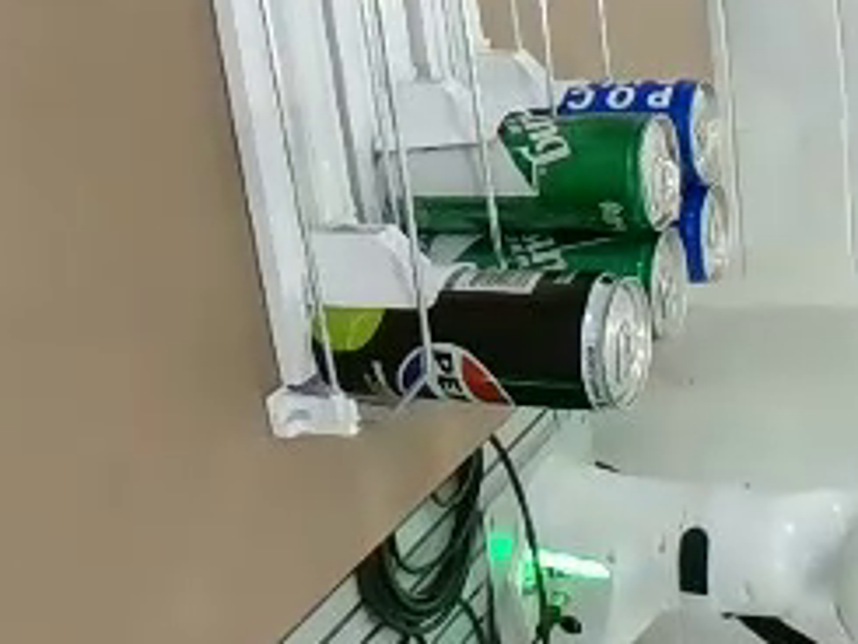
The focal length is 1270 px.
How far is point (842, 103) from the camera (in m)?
1.963
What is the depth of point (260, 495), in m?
0.531
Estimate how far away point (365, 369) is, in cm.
52.5
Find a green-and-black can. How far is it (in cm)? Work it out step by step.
Position in the image: (558, 173)
Endpoints: (407, 173), (681, 173)
Size in pixels = 681 − 407 = 274 px
Actual size ≈ 12.3 cm
Depth = focal length × actual size ÷ size in pixels = 1270 × 12.3 ÷ 274 = 57.0 cm
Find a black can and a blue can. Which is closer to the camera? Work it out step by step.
Black can: pixel (520, 337), depth ≈ 48.8 cm
Blue can: pixel (705, 215), depth ≈ 61.4 cm
Depths: 48.8 < 61.4
Closer to the camera: black can
